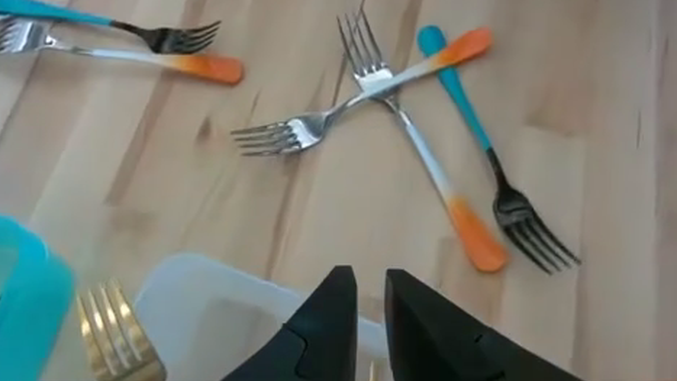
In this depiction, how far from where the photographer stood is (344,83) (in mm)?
343

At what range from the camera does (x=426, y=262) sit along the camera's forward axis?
29.3cm

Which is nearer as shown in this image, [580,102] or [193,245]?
[193,245]

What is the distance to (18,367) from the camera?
245mm

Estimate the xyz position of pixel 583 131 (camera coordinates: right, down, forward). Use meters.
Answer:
(0.169, -0.041, 0.328)

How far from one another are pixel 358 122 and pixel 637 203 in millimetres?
190

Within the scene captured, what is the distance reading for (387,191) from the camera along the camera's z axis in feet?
1.020

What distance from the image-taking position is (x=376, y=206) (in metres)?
0.307

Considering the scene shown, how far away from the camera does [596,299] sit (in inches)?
11.21

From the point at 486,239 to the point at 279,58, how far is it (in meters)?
0.196

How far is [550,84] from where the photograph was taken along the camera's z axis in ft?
1.126

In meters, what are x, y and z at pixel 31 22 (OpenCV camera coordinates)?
(-0.241, -0.132, 0.364)

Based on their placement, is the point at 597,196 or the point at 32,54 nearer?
the point at 597,196

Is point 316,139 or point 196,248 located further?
point 316,139

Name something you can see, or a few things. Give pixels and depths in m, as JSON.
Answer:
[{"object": "gold fork", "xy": [118, 332], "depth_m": 0.206}]

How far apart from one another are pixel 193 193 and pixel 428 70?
0.187 meters

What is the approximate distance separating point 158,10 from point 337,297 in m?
0.354

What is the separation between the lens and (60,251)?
0.294 m
